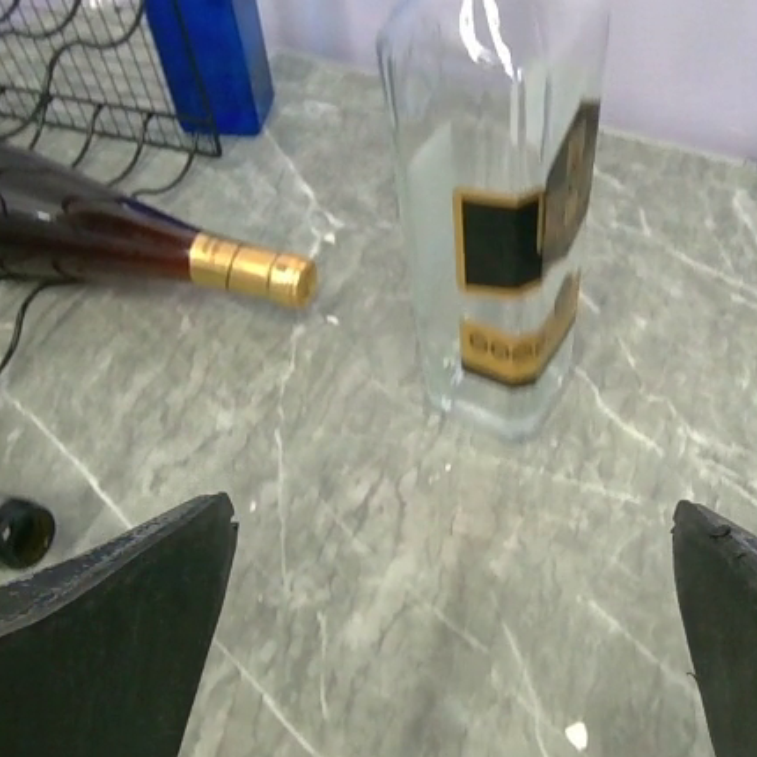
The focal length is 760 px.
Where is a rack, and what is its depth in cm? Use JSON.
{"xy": [25, 71], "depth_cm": 60.7}
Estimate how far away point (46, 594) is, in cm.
9.3
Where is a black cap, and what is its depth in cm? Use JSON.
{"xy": [14, 544], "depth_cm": 29.2}
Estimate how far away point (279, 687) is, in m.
0.31
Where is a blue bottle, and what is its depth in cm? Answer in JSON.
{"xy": [212, 87], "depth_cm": 52.6}
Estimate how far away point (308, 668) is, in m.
0.32
